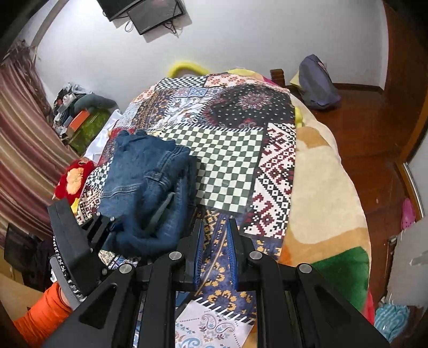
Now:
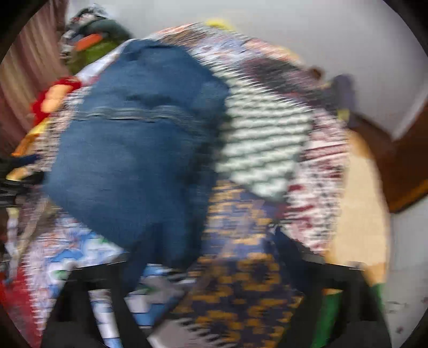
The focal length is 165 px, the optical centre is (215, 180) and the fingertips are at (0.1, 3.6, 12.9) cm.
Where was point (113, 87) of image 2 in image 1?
[120, 173]
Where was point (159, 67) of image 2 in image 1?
[141, 153]
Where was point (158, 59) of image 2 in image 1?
[140, 148]
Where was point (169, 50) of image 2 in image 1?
[144, 139]
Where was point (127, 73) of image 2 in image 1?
[125, 161]
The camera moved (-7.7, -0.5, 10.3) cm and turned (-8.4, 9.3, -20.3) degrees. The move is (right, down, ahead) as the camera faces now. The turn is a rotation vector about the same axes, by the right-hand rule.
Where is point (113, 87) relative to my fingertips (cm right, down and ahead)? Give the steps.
In image 1: (120, 173)
Lens distortion: too large to triangulate
Depth ≈ 16.2 cm
Right of the camera ≈ -13.6 cm
Down from the camera ≈ -12.4 cm
From the fingertips = (right, down, depth) - fingertips = (-13.6, -12.4, 16.2) - (0.1, 3.6, 12.9) = (-13.7, -16.0, 3.3) cm
Between the fingers? no
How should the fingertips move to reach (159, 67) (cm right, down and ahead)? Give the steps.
In image 1: (141, 153)
Lens distortion: too large to triangulate
Depth ≈ 16.0 cm
Right of the camera ≈ -7.0 cm
Down from the camera ≈ -14.2 cm
From the fingertips = (right, down, depth) - fingertips = (-7.0, -14.2, 16.0) - (0.1, 3.6, 12.9) = (-7.1, -17.8, 3.1) cm
Between the fingers? no
